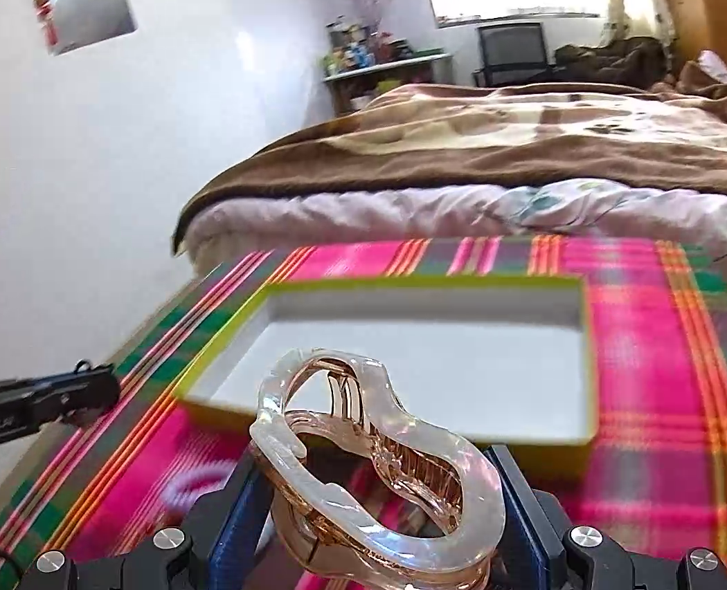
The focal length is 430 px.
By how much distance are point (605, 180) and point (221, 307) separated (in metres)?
0.634

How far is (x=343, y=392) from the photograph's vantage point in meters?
0.125

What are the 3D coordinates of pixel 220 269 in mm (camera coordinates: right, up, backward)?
(-193, 38, -556)

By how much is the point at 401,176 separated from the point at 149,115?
4.023 ft

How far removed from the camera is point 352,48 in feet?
8.241

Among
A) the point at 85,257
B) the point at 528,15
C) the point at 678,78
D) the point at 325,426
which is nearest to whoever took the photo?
the point at 325,426

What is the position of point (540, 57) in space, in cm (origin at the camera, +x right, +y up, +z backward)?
(106.8, 151.0, -219.0)

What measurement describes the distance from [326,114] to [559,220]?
2286 mm

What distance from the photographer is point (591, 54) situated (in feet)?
6.139

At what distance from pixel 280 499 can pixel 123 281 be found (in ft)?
5.157

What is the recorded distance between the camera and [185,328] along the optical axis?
0.438 meters

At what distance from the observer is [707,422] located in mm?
185

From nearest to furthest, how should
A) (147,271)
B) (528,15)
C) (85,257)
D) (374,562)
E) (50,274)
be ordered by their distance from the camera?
(374,562) → (50,274) → (85,257) → (147,271) → (528,15)

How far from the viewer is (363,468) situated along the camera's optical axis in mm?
234

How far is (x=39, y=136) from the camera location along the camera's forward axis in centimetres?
104.8

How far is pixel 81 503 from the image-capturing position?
0.250 m

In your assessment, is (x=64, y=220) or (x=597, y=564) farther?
(x=64, y=220)

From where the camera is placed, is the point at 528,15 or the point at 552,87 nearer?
the point at 552,87

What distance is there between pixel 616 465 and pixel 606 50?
2627 mm

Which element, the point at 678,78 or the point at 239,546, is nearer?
the point at 239,546

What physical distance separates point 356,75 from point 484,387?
8.888 feet

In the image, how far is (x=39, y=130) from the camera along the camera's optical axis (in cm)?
104.2

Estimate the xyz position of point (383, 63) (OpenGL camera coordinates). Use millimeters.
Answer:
(121, 1556, -2544)
